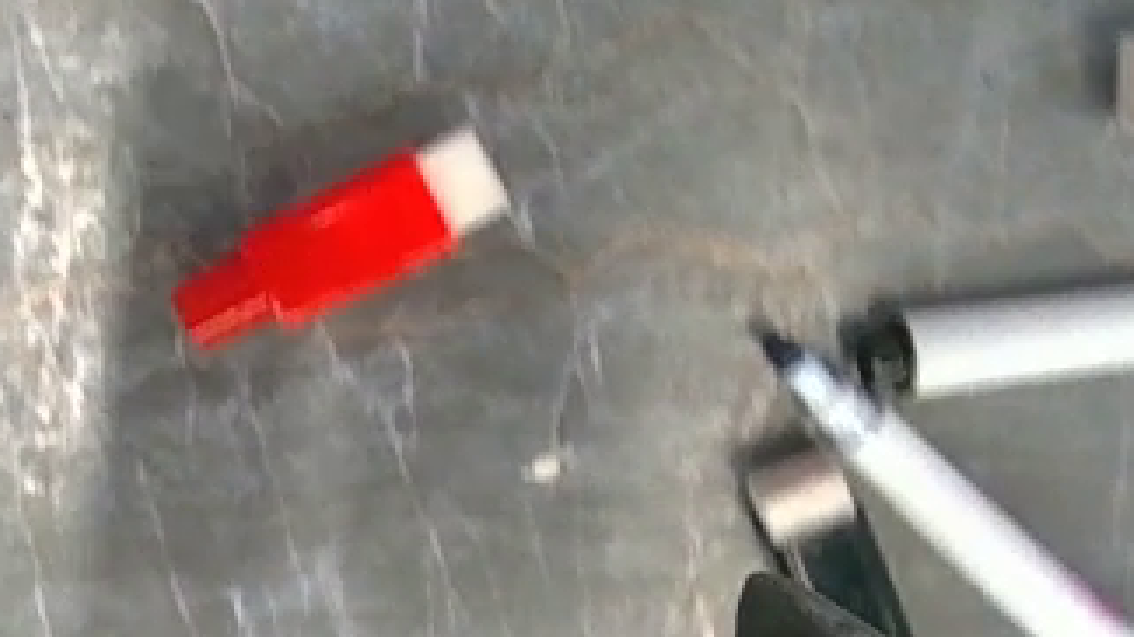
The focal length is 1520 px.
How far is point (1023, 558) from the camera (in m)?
0.194
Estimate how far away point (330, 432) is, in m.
0.197
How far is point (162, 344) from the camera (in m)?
0.194
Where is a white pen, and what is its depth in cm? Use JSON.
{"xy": [964, 523], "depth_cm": 19.1}
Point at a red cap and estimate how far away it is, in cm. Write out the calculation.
Location: (386, 225)
Opposite edges: (184, 321), (493, 171)
Size in the image = √((493 − 184)² + (321 − 171)²) = 343 px
True size ≈ 4.1 cm
Depth = focal length × true size ÷ size in the image = 1520 × 4.1 ÷ 343 = 18.2 cm
